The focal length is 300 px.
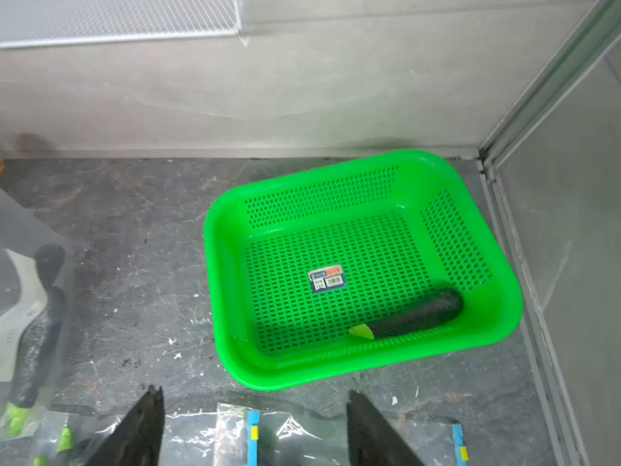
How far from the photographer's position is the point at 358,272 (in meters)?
0.50

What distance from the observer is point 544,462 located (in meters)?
0.43

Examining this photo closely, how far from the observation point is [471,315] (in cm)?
44.3

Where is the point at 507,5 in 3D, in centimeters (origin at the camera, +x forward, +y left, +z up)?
(42.3, -23.6, 26.2)

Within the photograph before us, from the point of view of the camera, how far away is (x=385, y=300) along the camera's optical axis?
0.49 meters

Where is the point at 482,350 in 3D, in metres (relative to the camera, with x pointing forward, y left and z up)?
(0.478, -0.237, -0.156)

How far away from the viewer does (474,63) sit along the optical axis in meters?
0.49

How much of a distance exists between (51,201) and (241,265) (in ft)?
1.35

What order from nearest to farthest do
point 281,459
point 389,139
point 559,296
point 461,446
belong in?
point 281,459, point 461,446, point 559,296, point 389,139

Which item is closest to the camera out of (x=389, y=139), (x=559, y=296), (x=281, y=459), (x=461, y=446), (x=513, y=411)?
(x=281, y=459)

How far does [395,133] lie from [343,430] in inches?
18.40

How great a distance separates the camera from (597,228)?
483mm

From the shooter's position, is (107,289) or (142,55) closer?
(142,55)

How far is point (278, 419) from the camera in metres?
0.41

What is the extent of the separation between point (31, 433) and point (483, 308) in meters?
0.64

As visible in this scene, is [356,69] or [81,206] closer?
[356,69]

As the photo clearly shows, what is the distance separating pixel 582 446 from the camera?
459 mm

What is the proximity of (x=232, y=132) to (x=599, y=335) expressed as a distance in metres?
0.62

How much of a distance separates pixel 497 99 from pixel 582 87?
0.09 meters

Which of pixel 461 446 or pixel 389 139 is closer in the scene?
pixel 461 446

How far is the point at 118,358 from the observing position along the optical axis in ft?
1.38

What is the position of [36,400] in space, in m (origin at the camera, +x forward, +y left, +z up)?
(0.361, 0.384, -0.220)

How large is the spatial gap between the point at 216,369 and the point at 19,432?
0.894 ft
